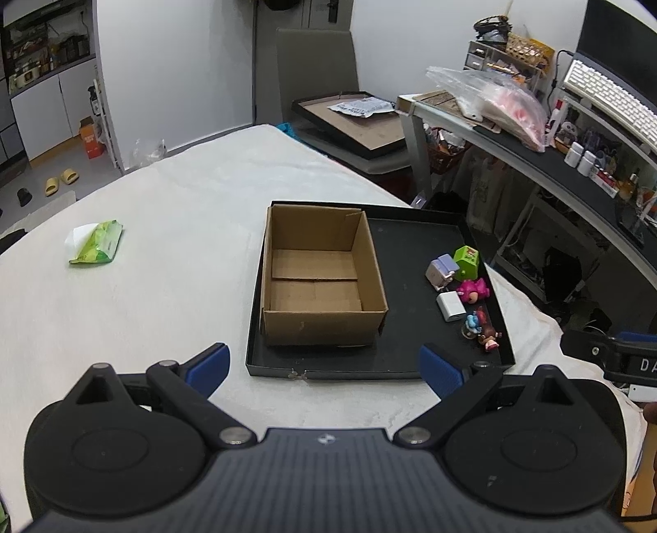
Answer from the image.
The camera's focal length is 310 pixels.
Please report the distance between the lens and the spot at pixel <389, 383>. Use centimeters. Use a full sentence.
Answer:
Relative to the camera, the spot at pixel <389, 383> sits at a depth of 39.8 cm.
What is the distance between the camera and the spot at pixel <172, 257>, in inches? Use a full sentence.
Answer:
The camera is separated from the spot at pixel <172, 257> by 20.1 in.
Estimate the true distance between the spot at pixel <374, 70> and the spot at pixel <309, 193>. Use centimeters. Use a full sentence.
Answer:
Measured in 3D, the distance from the spot at pixel <374, 70> to the spot at pixel <309, 193> is 77.3 cm.
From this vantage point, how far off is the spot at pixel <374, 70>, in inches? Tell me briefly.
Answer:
The spot at pixel <374, 70> sits 40.4 in from the camera.
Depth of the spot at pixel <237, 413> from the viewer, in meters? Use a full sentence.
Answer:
The camera sees the spot at pixel <237, 413> at a depth of 0.352 m.
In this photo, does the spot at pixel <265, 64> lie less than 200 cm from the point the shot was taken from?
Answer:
yes
